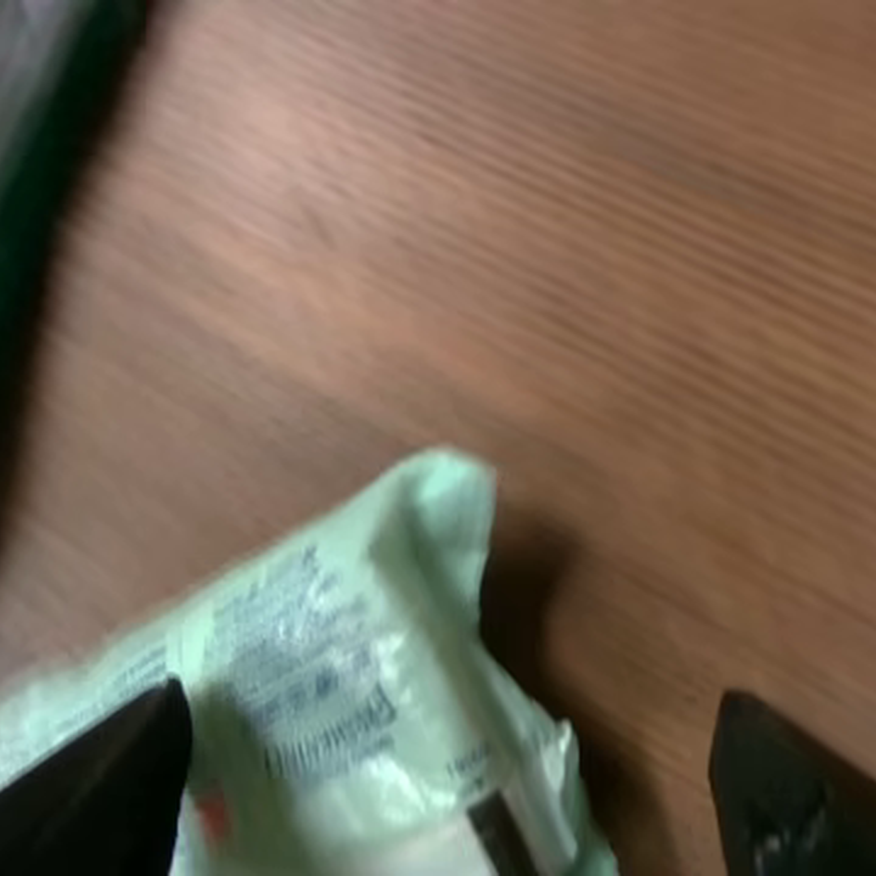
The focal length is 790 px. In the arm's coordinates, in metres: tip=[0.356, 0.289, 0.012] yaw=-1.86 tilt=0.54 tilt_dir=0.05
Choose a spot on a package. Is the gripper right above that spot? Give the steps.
Package: pixel (385, 765)
Spot straight below the gripper: (448, 725)
Gap right in the image ~ -0.006 m
Gap up in the image ~ -0.003 m
Image right, in the arm's axes = (cos(yaw), sin(yaw)) = (cos(-1.86), sin(-1.86)) = (-0.285, -0.958)
Image up, in the arm's axes = (-sin(yaw), cos(yaw)) = (0.958, -0.285)
Move = gap right * image right + gap up * image up = -0.006 * (-0.285, -0.958) + (-0.003) * (0.958, -0.285) = (-0.001, 0.007) m
Target = tip + move = (0.356, 0.289) + (-0.001, 0.007) = (0.355, 0.296) m
Length of the move = sqrt((-0.001)**2 + 0.007**2) = 0.007 m
Lined up (within 0.02 m)? 0.007 < 0.02, so yes
